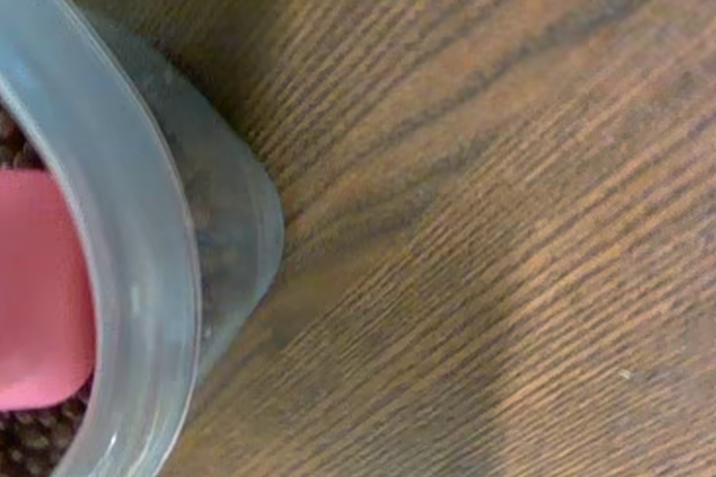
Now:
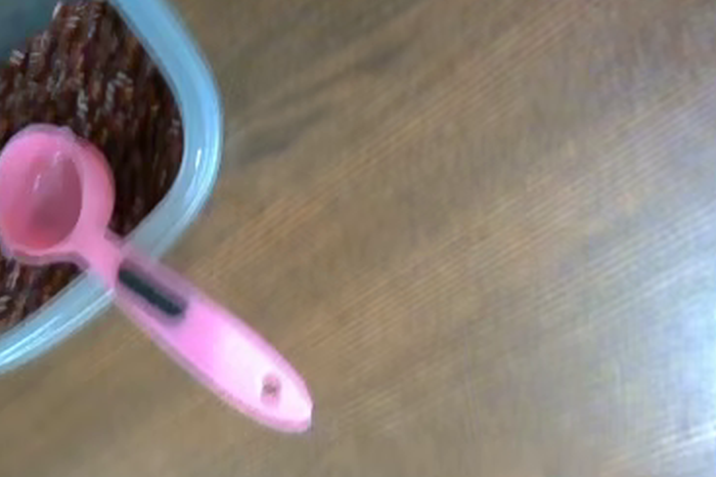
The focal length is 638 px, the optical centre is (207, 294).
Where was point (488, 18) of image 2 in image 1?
out of view
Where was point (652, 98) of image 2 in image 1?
out of view
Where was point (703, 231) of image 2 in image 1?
out of view
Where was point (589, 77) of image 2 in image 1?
out of view
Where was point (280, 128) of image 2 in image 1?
[391, 181]
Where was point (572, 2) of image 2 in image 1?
out of view
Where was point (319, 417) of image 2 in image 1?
out of view
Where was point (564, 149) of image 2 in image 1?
out of view
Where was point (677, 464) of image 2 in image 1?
out of view
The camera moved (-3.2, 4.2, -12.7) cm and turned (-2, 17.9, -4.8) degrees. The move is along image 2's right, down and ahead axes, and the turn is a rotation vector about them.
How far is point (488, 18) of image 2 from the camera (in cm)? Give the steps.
Same point in image 1: out of view, so can't triangulate
Depth by eye ≈ 23.1 cm
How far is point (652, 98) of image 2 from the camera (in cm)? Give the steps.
Same point in image 1: out of view, so can't triangulate
Depth by eye ≈ 22.1 cm
